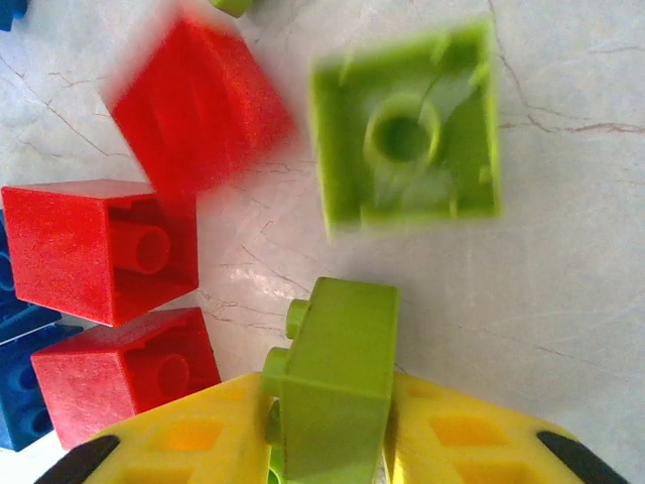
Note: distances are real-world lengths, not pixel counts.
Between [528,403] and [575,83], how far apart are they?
0.230 feet

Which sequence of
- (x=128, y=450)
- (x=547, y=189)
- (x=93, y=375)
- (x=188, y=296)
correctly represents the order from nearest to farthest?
(x=128, y=450) → (x=547, y=189) → (x=93, y=375) → (x=188, y=296)

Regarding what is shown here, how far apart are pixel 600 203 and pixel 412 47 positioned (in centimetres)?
4.9

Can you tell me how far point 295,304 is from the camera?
90 mm

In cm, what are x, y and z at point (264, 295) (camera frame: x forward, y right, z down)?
(11.5, -1.5, 1.5)

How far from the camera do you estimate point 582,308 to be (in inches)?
3.27

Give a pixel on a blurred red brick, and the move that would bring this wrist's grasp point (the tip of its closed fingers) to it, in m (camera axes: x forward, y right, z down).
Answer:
(197, 106), offset (-0.009, -0.027, -0.064)

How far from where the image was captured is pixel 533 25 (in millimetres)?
76

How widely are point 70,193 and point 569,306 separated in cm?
11.8

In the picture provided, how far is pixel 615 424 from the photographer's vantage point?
0.280 ft

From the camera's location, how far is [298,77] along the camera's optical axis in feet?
0.318

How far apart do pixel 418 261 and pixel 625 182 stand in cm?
4.3

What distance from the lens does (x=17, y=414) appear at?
0.423 ft

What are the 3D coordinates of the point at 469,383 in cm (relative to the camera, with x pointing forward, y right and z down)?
(9.6, 3.7, 3.4)

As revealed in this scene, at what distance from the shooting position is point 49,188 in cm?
10.3

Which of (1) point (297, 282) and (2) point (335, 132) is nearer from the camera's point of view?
(2) point (335, 132)

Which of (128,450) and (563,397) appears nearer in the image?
(128,450)

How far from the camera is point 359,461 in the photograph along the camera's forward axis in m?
0.078

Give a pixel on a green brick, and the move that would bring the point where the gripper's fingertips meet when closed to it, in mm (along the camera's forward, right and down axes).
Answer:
(408,126), offset (-21, 15, -56)
